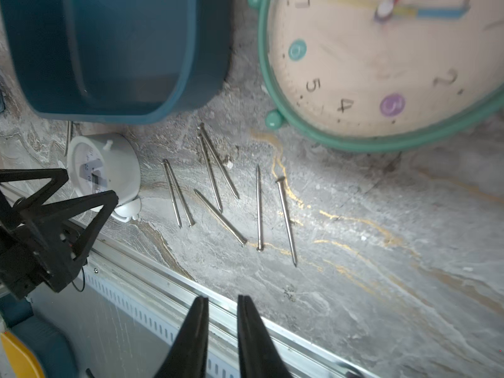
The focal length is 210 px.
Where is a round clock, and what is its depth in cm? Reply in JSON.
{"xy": [103, 167], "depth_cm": 23.6}
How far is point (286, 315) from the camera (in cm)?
20.8
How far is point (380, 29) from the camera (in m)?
0.111
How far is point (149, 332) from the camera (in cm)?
34.4
